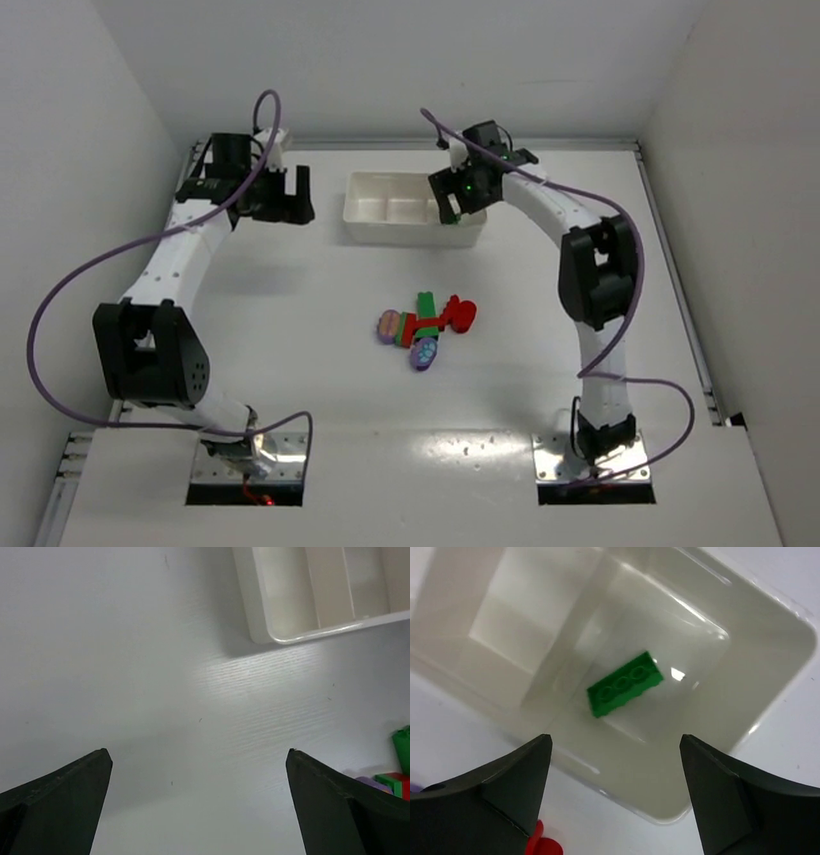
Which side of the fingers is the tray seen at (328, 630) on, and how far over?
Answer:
right 10.0 cm
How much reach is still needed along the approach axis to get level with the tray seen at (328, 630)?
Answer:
12.8 cm
